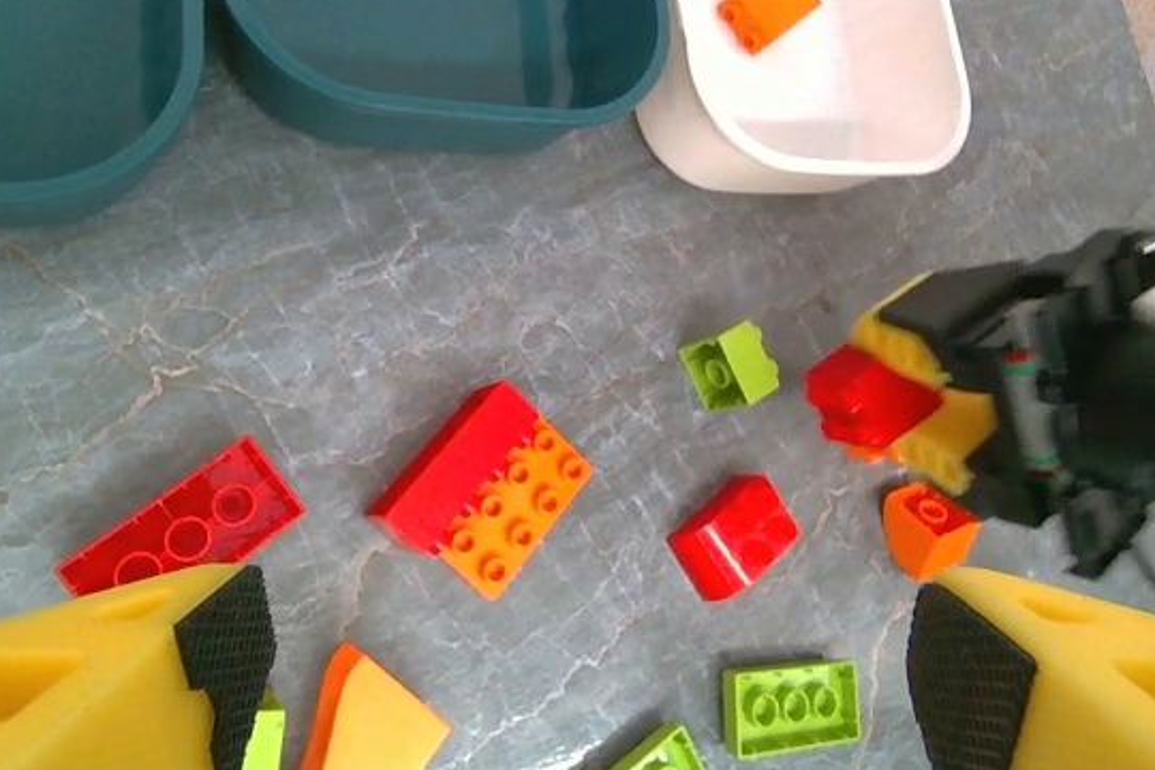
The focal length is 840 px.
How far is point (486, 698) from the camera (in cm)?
30.4
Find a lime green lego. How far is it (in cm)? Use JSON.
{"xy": [792, 709], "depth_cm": 35.0}
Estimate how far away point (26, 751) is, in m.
0.055
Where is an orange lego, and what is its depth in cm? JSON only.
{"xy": [768, 5], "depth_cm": 41.1}
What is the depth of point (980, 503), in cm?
29.7
